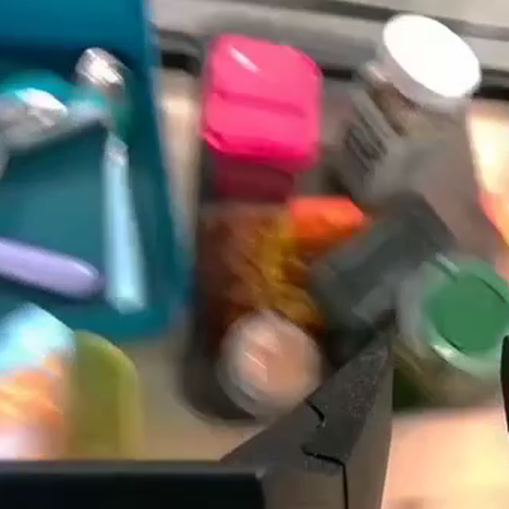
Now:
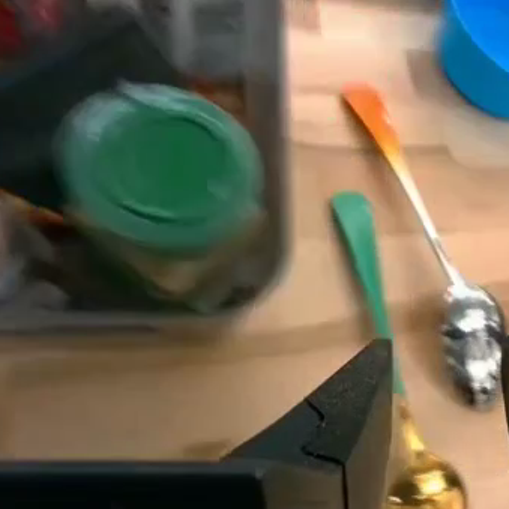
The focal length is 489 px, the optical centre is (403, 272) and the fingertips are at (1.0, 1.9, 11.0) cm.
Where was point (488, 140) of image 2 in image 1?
out of view
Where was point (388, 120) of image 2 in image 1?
out of view
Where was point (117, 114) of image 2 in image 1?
[440, 281]
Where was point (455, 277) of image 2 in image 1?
out of view
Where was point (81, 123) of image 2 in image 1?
[418, 288]
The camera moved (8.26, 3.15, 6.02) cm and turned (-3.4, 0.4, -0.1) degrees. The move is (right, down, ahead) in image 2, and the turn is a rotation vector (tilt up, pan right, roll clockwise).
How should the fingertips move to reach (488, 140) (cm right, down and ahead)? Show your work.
Same point in image 1: out of view, so can't triangulate
Depth ≈ 31.4 cm
Right of the camera = (x - centre x) × depth / focal length = (488 - 403) × 31.4 / 489 = 5.5 cm
Down from the camera = (y - centre y) × depth / focal length = (140 - 272) × 31.4 / 489 = -8.5 cm
Offset = (right, down, depth) - fingertips = (5.5, -8.5, 31.4) - (1.0, 1.9, 11.0) = (4.5, -10.4, 20.4) cm
If I closed now, would that point be between the fingertips? no
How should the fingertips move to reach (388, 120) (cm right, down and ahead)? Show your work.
Same point in image 1: out of view, so can't triangulate
Depth ≈ 28.2 cm
Right of the camera = (x - centre x) × depth / focal length = (388 - 403) × 28.2 / 489 = -0.9 cm
Down from the camera = (y - centre y) × depth / focal length = (120 - 272) × 28.2 / 489 = -8.8 cm
Offset = (right, down, depth) - fingertips = (-0.9, -8.8, 28.2) - (1.0, 1.9, 11.0) = (-1.9, -10.7, 17.2) cm
If I closed now, would that point be between the fingertips? no
